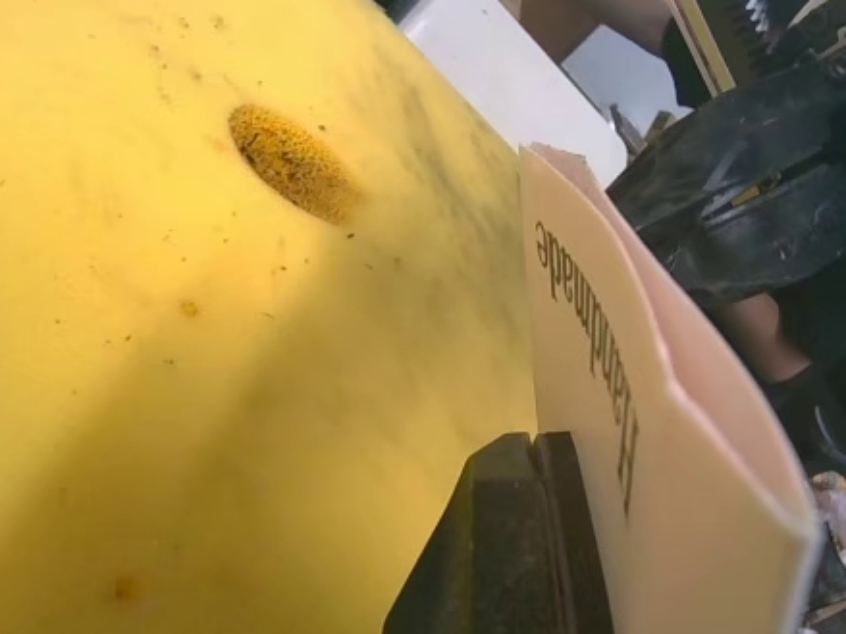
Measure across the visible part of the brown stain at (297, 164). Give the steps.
True size ≈ 4.2 cm
Endpoints: (229, 119), (359, 206)
Apparent size = sqrt((359 - 229)^2 + (206 - 119)^2) = 156 px
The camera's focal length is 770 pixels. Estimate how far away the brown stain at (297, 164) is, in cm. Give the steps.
Distance = focal length * true size / apparent size = 770 * 4.2 / 156 = 20.7 cm
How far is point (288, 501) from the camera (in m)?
0.147
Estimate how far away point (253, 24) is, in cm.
23.3
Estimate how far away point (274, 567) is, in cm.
13.7
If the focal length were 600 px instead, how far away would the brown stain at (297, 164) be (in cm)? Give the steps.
Distance = focal length * true size / apparent size = 600 * 4.2 / 156 = 16.2 cm
